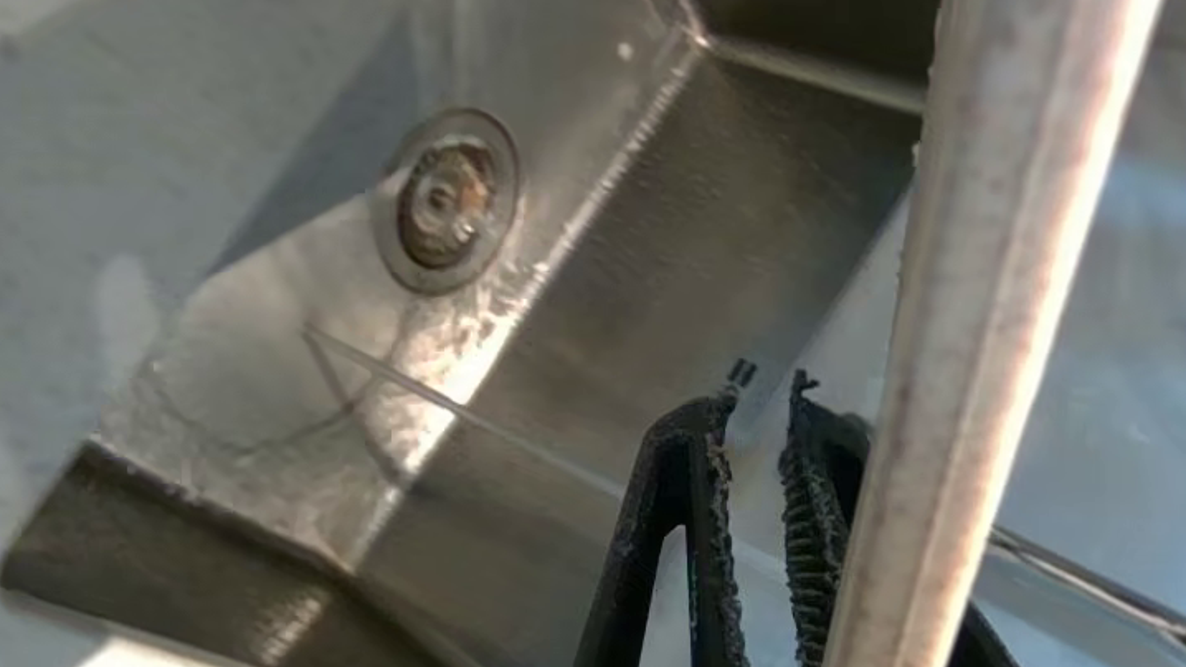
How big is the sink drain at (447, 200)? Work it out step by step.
Actual span ≈ 11.7 cm
Endpoints: (398, 279), (497, 121)
Apparent span = √((497 − 398)² + (279 − 121)²) = 186 px
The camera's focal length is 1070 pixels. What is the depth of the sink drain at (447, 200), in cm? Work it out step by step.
Depth = focal length × actual span / apparent span = 1070 × 11.7 / 186 = 67.3 cm
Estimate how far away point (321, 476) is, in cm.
66.4
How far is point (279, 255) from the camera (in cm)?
57.7
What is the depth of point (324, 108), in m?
0.30
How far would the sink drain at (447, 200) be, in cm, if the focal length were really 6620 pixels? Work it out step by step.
Depth = focal length × actual span / apparent span = 6620 × 11.7 / 186 = 416.4 cm
